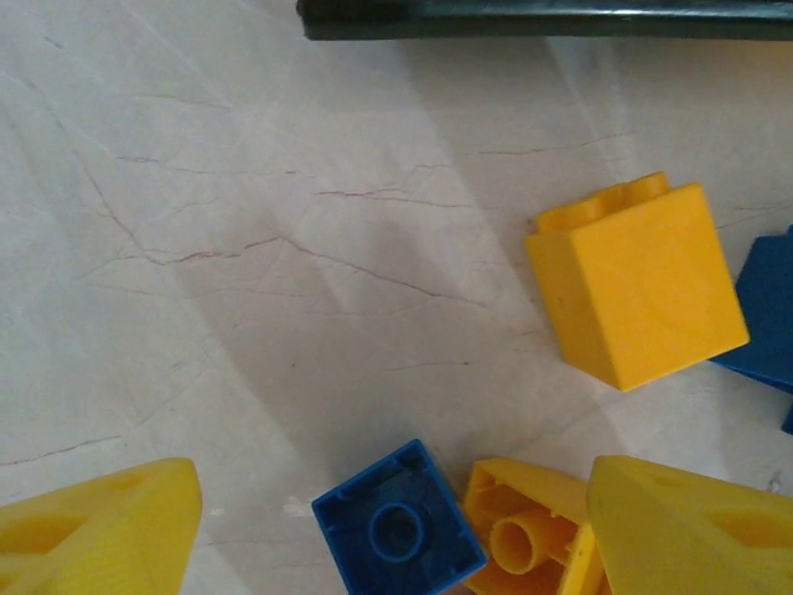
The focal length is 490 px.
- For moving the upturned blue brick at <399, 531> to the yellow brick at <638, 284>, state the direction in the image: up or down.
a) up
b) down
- a) up
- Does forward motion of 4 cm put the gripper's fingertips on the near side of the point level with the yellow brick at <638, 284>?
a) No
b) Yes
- a) No
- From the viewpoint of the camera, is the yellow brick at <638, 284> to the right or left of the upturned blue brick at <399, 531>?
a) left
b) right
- b) right
